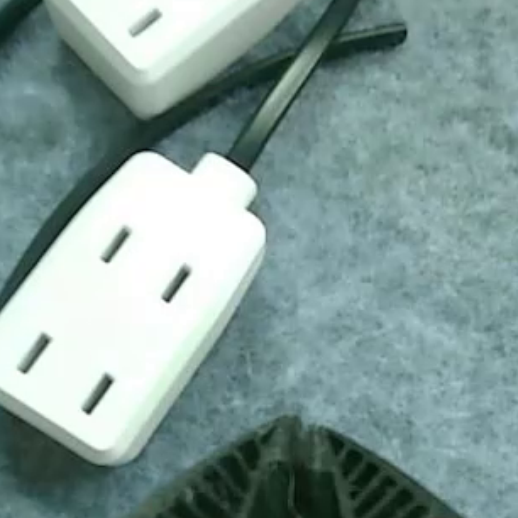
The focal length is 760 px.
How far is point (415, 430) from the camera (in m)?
0.15
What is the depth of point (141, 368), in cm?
12.3
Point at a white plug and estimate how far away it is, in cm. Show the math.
Location: (104, 334)
Endpoints: (37, 427), (222, 158)
Size in the image = sqrt((222 - 37)**2 + (427 - 158)**2) = 326 px
Physical size ~ 5.6 cm
Depth = focal length * physical size / size in the image = 760 * 5.6 / 326 = 13.1 cm
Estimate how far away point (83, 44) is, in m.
0.14
